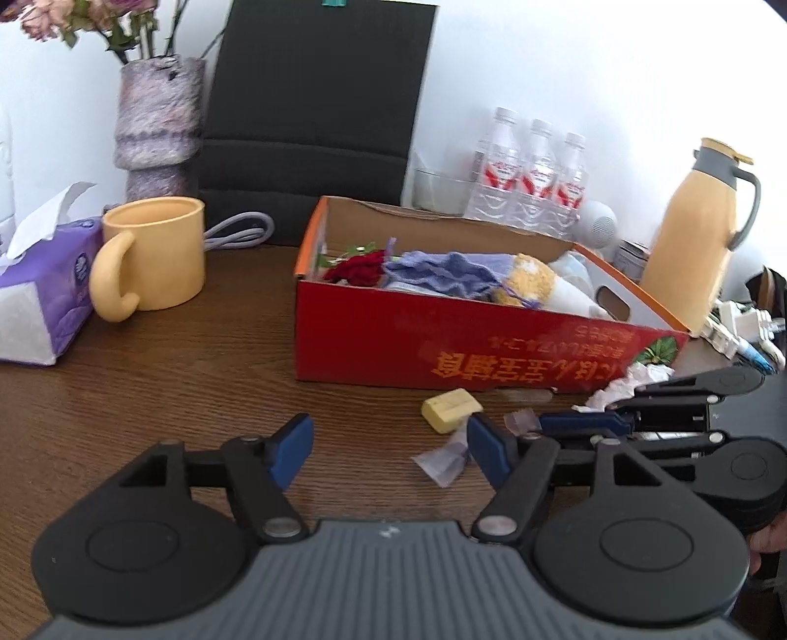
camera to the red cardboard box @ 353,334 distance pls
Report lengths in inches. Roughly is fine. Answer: approximately 8 inches
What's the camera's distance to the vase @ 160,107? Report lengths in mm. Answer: approximately 322 millimeters
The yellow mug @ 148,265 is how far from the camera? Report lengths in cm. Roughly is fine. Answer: approximately 24 centimeters
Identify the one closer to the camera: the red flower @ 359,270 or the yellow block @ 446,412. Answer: the yellow block
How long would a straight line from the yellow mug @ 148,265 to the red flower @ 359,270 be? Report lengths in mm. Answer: approximately 180 millimeters
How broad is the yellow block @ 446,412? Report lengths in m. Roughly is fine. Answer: approximately 0.02 meters
